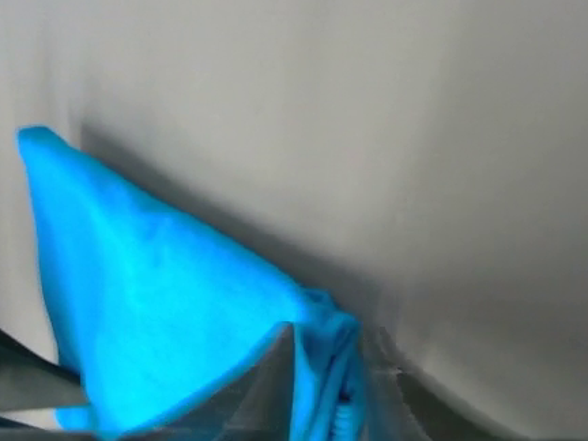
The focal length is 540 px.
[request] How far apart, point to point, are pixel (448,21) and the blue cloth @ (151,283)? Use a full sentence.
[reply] Pixel (448,21) and the blue cloth @ (151,283) are 5.5 inches apart.
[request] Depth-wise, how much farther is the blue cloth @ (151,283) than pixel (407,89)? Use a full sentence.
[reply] The difference in camera distance, the blue cloth @ (151,283) minus pixel (407,89), is 2.7 inches.
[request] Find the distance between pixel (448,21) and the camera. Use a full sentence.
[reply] In this image, the depth of pixel (448,21) is roughly 5.0 inches.
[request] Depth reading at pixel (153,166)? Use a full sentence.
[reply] The range from the camera to pixel (153,166) is 9.8 inches.
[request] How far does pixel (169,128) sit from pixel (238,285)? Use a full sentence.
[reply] The distance separating pixel (238,285) and pixel (169,128) is roughly 3.7 inches.
